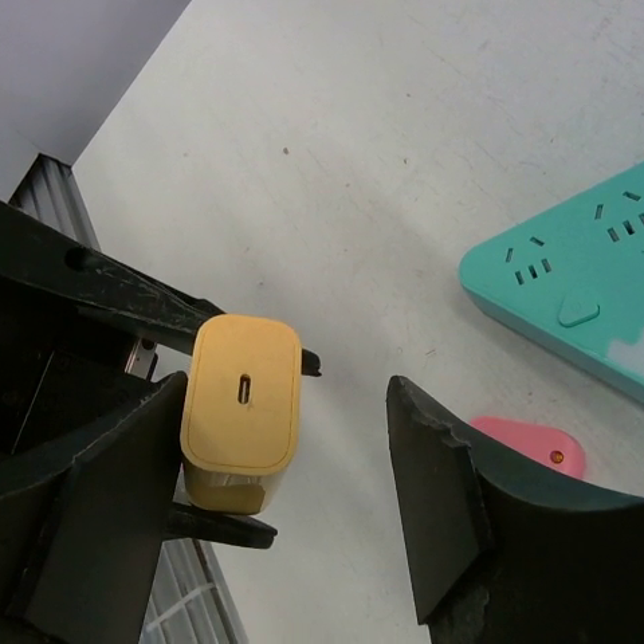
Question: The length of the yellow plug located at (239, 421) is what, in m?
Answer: about 0.054 metres

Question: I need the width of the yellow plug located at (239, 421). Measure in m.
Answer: about 0.027 metres

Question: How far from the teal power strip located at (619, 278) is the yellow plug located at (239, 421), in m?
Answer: about 0.174 metres

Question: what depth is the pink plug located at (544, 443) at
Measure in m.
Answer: about 0.239 metres

